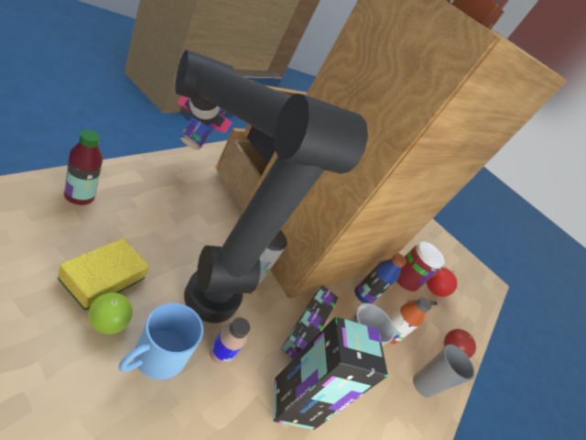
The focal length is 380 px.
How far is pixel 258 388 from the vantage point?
0.63 meters

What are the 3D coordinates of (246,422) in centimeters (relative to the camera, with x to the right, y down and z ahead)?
(-7.1, 31.0, 58.6)

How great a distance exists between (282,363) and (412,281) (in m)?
0.46

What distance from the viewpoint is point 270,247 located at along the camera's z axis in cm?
70.3

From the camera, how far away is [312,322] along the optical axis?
737mm

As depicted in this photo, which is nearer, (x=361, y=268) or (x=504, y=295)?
(x=361, y=268)

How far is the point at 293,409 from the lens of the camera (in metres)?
0.57

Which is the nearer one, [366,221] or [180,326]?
[180,326]

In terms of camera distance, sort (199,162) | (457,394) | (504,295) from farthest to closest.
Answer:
1. (504,295)
2. (199,162)
3. (457,394)

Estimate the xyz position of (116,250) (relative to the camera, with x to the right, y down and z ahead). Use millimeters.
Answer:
(-297, 52, 644)

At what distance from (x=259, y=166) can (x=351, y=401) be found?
65.6 centimetres

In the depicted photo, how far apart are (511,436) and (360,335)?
1.73 metres

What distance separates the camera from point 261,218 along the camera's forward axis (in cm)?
52.9

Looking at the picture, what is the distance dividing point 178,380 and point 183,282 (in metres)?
0.18

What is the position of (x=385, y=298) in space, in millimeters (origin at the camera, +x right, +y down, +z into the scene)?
(229, 195, 952)

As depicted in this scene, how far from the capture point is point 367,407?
706 mm

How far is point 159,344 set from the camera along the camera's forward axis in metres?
0.60

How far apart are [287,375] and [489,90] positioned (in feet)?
1.76

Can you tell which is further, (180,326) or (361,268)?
(361,268)

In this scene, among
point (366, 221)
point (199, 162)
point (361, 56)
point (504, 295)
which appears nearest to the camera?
point (361, 56)

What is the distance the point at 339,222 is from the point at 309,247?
0.303 feet

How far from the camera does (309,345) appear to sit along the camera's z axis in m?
0.58

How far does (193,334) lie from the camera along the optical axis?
0.59 metres
